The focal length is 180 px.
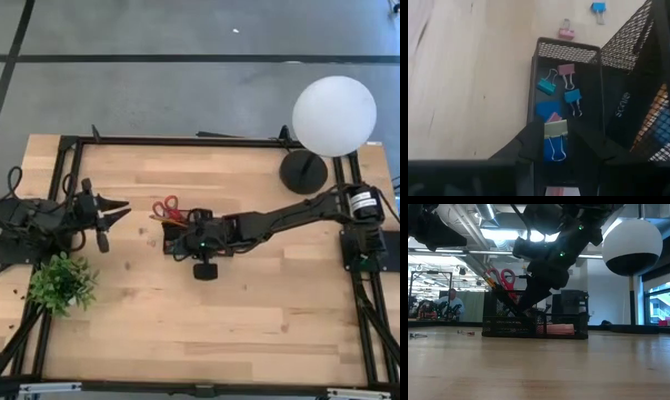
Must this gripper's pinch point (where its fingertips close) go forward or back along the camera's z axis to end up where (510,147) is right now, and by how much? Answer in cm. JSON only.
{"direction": "back", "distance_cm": 4.2}

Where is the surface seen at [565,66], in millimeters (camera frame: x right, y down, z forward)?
(24, -29, 163)

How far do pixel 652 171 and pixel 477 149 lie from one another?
12.9cm

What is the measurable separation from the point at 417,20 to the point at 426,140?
4.19 inches

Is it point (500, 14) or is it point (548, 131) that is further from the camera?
point (500, 14)

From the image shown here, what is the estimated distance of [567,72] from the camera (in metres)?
0.163

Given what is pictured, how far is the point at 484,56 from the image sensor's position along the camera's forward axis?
6.30 inches

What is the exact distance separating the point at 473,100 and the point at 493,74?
0.028 metres

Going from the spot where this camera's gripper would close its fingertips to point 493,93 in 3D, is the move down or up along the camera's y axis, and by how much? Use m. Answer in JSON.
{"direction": "up", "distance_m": 0.022}

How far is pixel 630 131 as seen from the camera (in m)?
0.104

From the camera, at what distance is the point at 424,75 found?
14.7 cm

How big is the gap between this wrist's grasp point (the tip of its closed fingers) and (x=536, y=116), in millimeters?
40

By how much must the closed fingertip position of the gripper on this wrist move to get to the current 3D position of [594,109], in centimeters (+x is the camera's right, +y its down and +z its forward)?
(3.1, -0.9, 2.8)

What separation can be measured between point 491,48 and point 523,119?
0.071 m

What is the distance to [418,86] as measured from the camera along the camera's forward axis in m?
0.144

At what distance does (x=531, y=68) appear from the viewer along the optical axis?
0.528 ft

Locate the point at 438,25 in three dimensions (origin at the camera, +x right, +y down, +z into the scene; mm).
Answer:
(-90, -66, 160)

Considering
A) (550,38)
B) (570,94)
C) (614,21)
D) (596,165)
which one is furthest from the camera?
(614,21)

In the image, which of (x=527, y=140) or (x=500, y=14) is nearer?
(x=527, y=140)

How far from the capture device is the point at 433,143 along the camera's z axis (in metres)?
0.136

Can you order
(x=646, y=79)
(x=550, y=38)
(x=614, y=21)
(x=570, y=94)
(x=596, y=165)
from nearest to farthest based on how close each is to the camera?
(x=596, y=165) < (x=646, y=79) < (x=550, y=38) < (x=570, y=94) < (x=614, y=21)

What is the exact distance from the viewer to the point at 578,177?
0.086 m

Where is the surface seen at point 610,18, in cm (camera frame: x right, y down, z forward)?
(7.9, -8.8, 19.5)

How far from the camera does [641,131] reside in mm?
98

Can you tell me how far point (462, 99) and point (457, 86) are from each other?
1.2 cm

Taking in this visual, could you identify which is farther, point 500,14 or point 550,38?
point 500,14

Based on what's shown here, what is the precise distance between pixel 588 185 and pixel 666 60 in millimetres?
63
